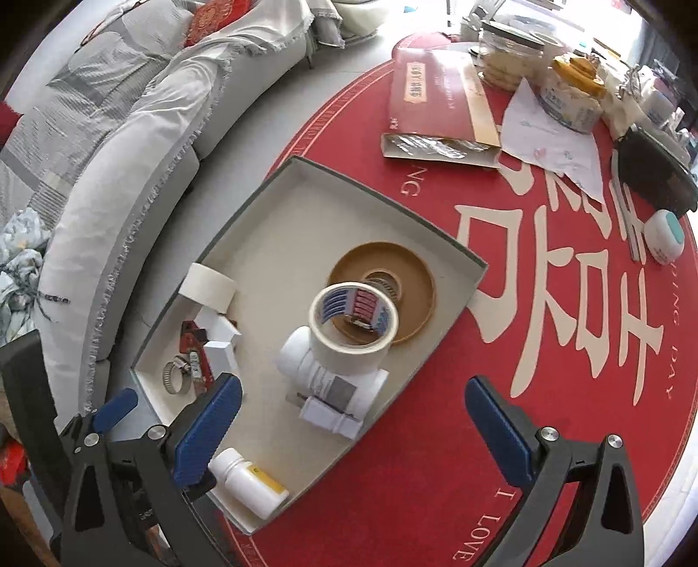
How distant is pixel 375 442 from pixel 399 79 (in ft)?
1.385

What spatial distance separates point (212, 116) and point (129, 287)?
64.4cm

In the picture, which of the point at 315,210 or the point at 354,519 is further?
the point at 315,210

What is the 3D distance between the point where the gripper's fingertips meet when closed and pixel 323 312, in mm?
58

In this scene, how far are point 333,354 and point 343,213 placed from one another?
146 mm

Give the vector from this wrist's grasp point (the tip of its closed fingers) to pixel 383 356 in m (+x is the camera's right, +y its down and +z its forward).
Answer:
(0.017, -0.002, 0.025)

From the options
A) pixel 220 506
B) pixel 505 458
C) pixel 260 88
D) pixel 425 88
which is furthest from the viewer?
pixel 260 88

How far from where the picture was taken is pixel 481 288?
0.204 meters

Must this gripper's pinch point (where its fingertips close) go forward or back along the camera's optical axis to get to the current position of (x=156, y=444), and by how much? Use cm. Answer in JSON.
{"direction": "back", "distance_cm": 7.1}

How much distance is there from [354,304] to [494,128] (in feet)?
0.815

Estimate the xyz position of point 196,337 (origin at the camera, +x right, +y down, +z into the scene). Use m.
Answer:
(-0.133, 0.034, 0.201)

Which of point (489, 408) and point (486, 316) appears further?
point (486, 316)

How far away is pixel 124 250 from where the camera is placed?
1.848 feet

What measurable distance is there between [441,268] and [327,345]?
11.7cm

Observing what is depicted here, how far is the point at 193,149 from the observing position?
69.9 cm

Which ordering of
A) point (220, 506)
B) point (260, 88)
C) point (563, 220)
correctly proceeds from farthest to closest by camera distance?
1. point (260, 88)
2. point (563, 220)
3. point (220, 506)

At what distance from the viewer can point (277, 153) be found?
0.907 metres

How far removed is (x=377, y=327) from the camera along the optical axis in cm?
18.9

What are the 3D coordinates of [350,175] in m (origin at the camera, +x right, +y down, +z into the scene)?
(-0.002, -0.128, 0.259)

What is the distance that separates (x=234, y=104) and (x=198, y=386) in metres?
1.018

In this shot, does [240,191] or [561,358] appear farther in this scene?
[240,191]

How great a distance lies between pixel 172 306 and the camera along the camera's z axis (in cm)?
22.3

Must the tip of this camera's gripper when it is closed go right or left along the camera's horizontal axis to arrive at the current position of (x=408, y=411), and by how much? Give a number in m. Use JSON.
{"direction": "right", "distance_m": 0.042}

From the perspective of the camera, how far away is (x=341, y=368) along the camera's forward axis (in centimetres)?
15.6

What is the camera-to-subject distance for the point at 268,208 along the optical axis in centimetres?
25.2

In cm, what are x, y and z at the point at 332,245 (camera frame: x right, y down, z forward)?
(-1.7, -4.7, 23.5)

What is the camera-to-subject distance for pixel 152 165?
1.803ft
